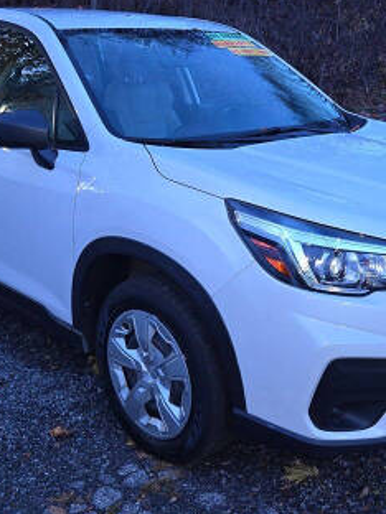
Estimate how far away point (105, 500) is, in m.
2.711
